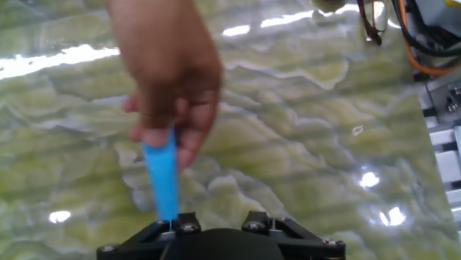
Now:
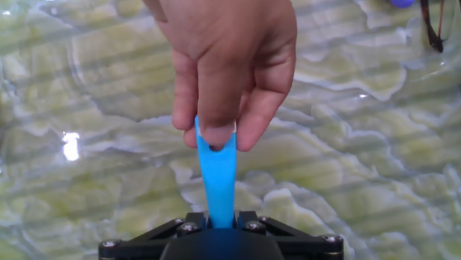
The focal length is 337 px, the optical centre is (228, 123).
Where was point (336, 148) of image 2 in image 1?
[282, 135]
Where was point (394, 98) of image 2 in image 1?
[337, 87]
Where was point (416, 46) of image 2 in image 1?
[356, 40]
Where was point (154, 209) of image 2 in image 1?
[93, 192]
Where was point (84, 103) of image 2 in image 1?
[41, 82]
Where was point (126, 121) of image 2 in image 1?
[78, 100]
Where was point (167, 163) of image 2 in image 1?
[112, 144]
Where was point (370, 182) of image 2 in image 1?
[318, 172]
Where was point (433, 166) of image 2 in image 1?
[384, 158]
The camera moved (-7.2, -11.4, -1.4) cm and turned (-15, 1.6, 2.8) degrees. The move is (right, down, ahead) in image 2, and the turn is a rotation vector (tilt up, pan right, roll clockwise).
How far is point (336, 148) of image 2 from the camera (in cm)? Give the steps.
In image 1: (282, 135)
Lens distortion: small
With the camera's turn undone = (282, 135) rotated by (15, -1.6, -2.8) degrees = (272, 43)
Disparity in y = 43 - 148 = -105 px
Pixels from centre = 43 - 123 = -80 px
Depth = (focal length * move down - pixels from centre * move ahead) / disparity = (337 * (-11.4) - (-80) * (-1.4)) / (-105) = (-3841.8 - 112) / (-105) = -3953.8 / (-105) = 37.7 cm
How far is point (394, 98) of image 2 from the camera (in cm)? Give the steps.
In image 1: (337, 87)
Lens distortion: small
With the camera's turn undone = (337, 87) rotated by (15, -1.6, -2.8) degrees = (329, -12)
Disparity in y = -12 - 98 = -110 px
Pixels from centre = -12 - 123 = -135 px
Depth = (focal length * move down - pixels from centre * move ahead) / disparity = (337 * (-11.4) - (-135) * (-1.4)) / (-110) = (-3841.8 - 189) / (-110) = -4030.8 / (-110) = 36.6 cm
